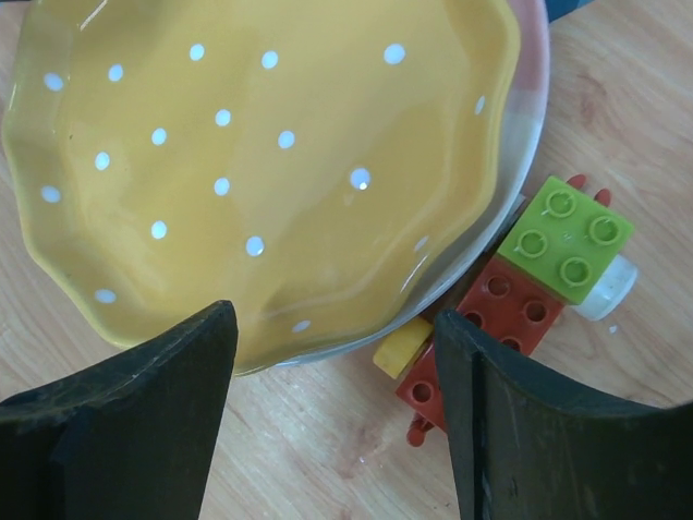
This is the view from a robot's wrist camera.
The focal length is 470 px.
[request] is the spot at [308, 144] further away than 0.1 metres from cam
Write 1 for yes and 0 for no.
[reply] 1
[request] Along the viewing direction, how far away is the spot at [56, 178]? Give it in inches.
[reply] 7.5
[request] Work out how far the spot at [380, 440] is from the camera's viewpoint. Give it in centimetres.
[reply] 20.4
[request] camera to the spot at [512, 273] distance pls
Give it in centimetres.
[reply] 17.1
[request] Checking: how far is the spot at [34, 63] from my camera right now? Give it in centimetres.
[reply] 18.9
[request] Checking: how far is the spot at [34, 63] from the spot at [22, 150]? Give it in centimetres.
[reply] 3.6
